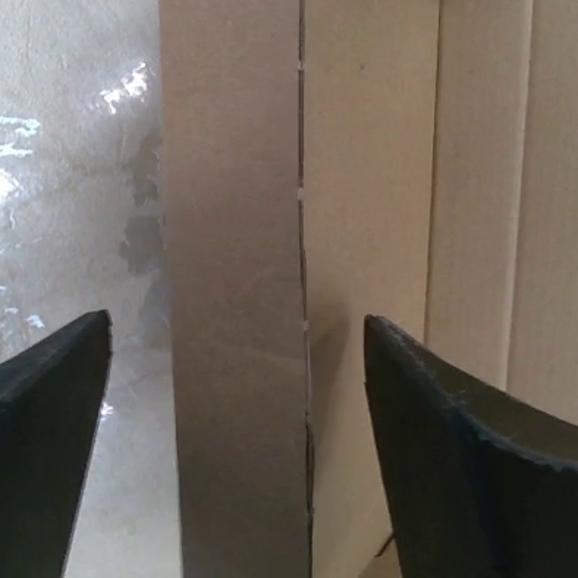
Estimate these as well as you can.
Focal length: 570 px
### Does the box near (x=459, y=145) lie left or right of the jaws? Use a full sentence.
With the gripper as reference, the box near (x=459, y=145) sits to the right.

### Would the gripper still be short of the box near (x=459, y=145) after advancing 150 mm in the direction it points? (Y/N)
N

